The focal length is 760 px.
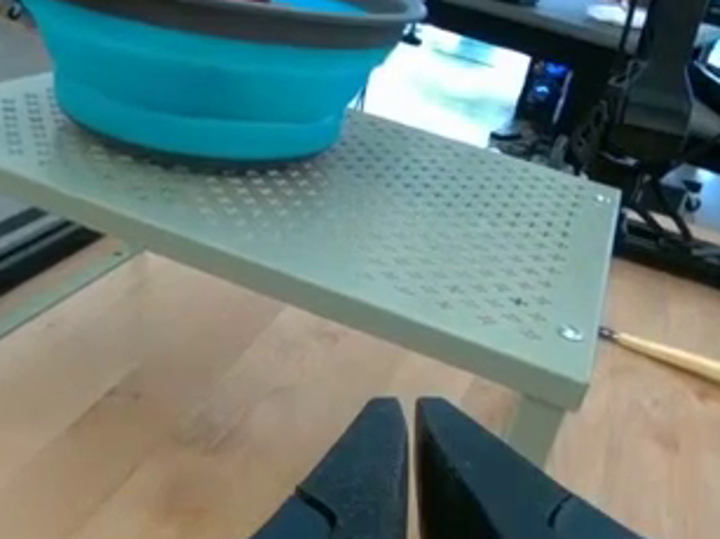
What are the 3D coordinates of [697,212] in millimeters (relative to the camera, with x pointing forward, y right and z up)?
(946, 415, 70)

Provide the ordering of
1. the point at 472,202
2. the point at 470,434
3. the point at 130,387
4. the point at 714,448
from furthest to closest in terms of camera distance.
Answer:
the point at 714,448, the point at 130,387, the point at 472,202, the point at 470,434

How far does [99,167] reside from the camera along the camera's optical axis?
32.1 cm

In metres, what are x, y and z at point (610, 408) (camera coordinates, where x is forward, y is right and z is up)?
(0.519, 0.171, -0.095)

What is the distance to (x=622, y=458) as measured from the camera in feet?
1.55

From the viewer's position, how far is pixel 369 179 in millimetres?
367

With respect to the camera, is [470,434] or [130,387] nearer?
[470,434]

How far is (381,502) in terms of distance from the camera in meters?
0.07

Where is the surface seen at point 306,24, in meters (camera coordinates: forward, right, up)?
(0.290, -0.021, 0.093)

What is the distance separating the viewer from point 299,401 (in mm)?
453

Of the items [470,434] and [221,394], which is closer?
[470,434]

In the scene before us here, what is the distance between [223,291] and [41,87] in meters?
0.20

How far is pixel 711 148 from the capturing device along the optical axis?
1.07 meters

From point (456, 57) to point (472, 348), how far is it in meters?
4.52

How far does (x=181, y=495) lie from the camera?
0.37 m

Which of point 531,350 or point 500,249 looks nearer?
point 531,350

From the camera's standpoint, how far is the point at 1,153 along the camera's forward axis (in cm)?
31.4

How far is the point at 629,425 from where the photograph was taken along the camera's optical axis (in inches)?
19.92

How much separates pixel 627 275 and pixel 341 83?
480 millimetres

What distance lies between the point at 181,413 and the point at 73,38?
21.1 centimetres

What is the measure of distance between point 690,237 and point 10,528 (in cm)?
68.5

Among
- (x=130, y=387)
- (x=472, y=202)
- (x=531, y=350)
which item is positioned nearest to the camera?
(x=531, y=350)

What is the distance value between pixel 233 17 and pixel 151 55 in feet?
0.12
